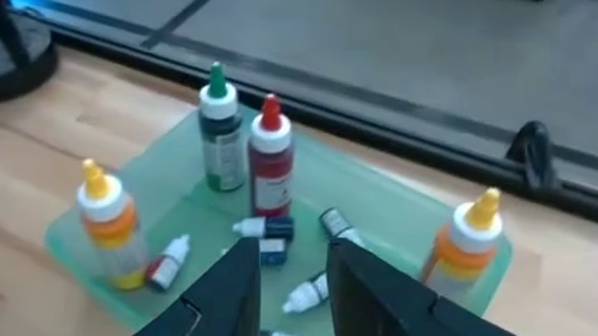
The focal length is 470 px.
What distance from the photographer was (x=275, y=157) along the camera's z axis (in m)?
0.33

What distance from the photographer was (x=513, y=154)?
0.46 metres

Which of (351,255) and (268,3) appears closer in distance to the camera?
(351,255)

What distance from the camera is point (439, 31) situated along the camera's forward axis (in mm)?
2261

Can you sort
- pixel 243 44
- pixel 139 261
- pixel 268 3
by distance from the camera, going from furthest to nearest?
pixel 268 3
pixel 243 44
pixel 139 261

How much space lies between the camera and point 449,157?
43.6cm

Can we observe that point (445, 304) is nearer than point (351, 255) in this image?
Yes

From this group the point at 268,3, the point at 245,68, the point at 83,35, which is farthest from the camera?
the point at 268,3

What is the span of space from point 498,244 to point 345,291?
226 millimetres

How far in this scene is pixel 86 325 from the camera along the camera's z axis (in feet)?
1.05

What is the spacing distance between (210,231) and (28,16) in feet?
1.27

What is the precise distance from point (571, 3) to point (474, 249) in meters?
2.66

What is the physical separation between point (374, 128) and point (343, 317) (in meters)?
0.37

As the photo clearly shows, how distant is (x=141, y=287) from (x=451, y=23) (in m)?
2.27

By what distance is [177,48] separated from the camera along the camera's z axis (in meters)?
2.09

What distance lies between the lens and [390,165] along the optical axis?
0.44 m

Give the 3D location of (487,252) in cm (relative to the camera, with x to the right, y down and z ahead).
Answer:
(10.9, 5.0, 28.2)

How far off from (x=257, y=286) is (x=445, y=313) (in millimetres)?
32

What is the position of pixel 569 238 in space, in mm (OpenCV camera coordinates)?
(220, 58, 400)

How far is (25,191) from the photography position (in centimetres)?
39.8

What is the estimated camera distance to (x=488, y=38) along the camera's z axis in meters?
2.23

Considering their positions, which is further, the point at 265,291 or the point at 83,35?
the point at 83,35

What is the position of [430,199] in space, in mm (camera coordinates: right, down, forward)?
(114, 28, 423)
